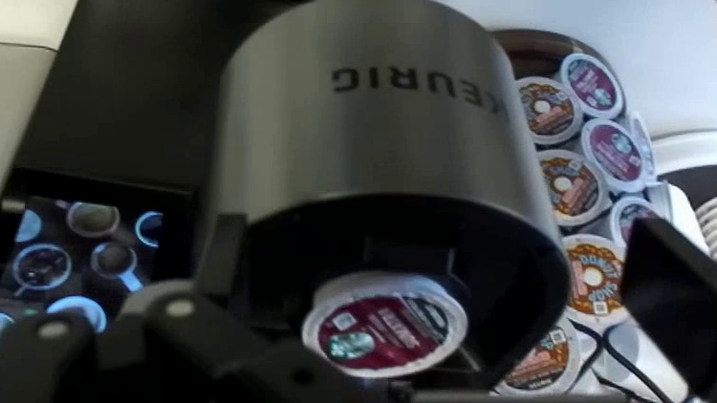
<question>Camera-to-spot at <615, 177> range?</question>
<answer>Roughly 441 mm</answer>
<question>Camera-to-spot at <551, 189> range?</question>
<answer>Roughly 418 mm</answer>
<question>Camera-to-white container at <386, 329> range?</question>
<answer>Roughly 222 mm</answer>
